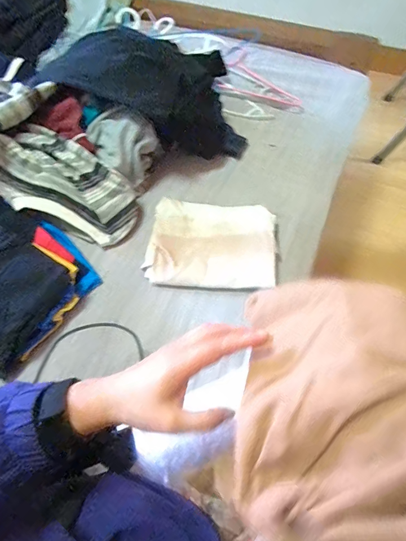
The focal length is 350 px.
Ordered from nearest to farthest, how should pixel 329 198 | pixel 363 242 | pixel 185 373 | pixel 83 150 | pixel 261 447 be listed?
pixel 261 447, pixel 185 373, pixel 83 150, pixel 329 198, pixel 363 242

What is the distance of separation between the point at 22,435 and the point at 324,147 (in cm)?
86.6

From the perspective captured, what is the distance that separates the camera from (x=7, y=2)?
102.1 cm

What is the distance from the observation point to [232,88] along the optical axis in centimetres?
92.1

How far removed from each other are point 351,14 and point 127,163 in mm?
1876

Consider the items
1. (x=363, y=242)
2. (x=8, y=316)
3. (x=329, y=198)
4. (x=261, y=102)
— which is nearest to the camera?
(x=8, y=316)

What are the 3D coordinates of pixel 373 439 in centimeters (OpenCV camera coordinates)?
(10.7, 10.7, 21.9)

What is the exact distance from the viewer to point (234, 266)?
67.8 cm

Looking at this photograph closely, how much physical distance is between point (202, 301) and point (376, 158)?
1.040 meters

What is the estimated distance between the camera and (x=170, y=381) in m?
0.281

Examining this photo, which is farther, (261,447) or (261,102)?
(261,102)

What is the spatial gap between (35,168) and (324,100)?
75.4 centimetres

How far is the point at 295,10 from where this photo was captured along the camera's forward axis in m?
1.865

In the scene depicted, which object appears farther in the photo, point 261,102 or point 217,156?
point 261,102

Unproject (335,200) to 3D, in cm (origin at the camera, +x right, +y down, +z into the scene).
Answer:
(48.1, -25.4, 125.9)

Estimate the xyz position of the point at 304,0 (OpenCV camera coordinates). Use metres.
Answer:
(0.535, -1.430, 1.839)

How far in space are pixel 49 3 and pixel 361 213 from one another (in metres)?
1.200

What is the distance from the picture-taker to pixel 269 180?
813 mm

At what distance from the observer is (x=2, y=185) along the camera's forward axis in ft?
2.186

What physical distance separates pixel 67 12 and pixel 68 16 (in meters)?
0.012

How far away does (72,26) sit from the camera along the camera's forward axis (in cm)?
102.2

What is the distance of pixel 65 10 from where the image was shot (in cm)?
104.9

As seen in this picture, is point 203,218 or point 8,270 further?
point 203,218
